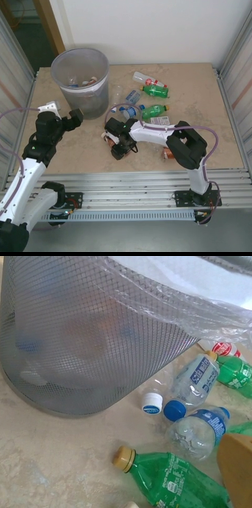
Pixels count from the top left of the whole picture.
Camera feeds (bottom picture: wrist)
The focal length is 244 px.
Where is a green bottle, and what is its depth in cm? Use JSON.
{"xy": [176, 481], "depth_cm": 31.0}
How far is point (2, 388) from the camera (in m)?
0.327
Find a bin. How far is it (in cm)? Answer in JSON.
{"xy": [83, 334], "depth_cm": 19.8}
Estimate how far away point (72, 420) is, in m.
0.342
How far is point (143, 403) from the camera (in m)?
0.373
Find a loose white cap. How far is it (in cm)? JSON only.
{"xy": [151, 404], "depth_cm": 36.3}
